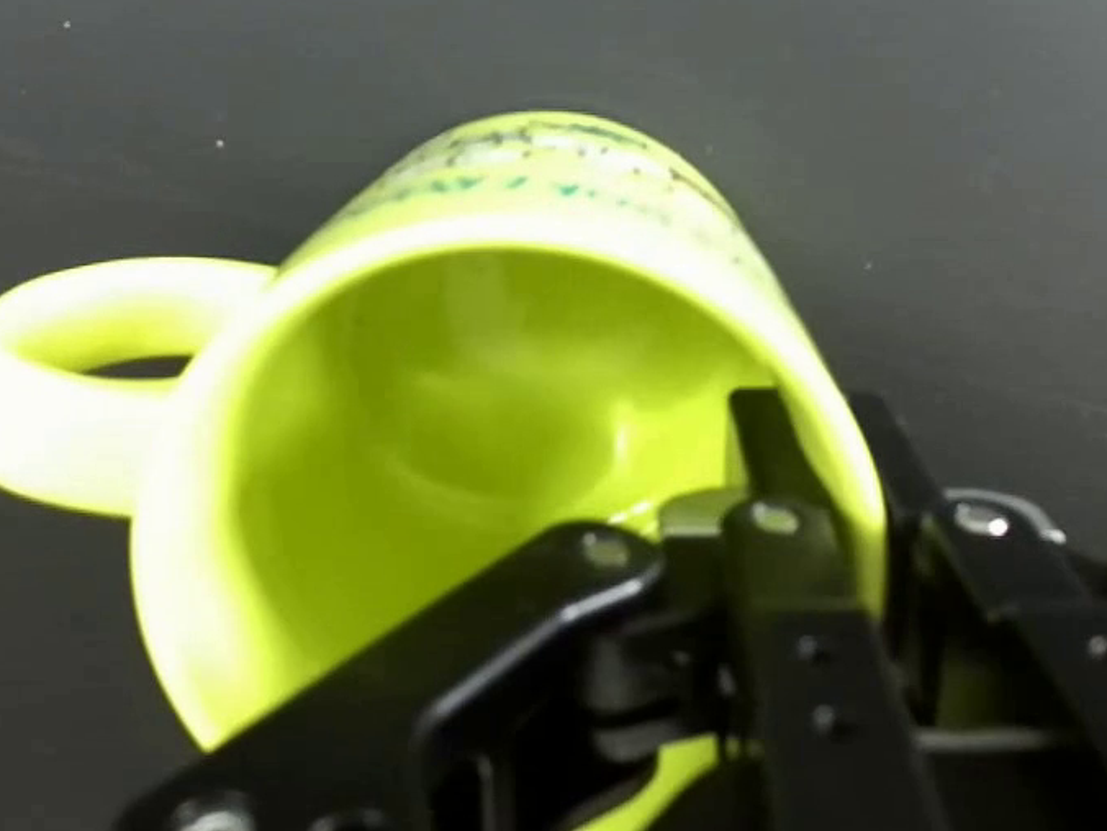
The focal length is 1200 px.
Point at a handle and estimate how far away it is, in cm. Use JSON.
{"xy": [51, 425], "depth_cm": 15.2}
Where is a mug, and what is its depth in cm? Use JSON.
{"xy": [452, 387], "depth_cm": 21.2}
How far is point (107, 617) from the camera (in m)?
0.251
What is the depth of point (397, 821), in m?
0.087
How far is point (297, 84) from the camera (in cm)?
21.5
